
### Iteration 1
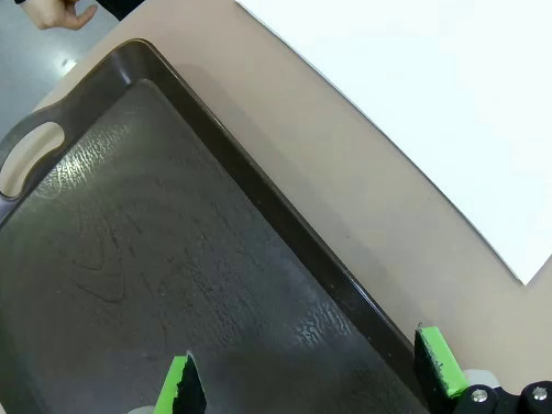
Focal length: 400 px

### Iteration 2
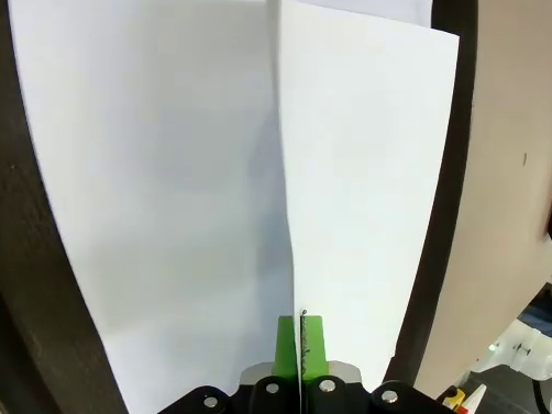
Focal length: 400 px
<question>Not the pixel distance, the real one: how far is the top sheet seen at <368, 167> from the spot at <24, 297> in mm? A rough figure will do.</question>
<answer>171 millimetres</answer>
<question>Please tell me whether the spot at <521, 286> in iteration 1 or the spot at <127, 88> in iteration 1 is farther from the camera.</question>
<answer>the spot at <127, 88> in iteration 1</answer>
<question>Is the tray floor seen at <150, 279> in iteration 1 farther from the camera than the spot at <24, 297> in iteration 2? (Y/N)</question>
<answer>Y</answer>
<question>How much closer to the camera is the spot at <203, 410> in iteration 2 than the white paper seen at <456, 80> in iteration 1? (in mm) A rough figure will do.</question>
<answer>156 millimetres</answer>
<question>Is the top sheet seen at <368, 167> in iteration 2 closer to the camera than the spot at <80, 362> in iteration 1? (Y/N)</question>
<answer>Y</answer>
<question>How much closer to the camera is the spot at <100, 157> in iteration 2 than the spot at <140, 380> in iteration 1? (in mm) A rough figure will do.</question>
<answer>105 millimetres</answer>
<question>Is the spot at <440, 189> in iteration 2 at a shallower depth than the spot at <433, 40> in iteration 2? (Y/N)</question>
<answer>N</answer>
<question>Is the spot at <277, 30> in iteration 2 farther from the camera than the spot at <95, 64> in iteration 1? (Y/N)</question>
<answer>N</answer>
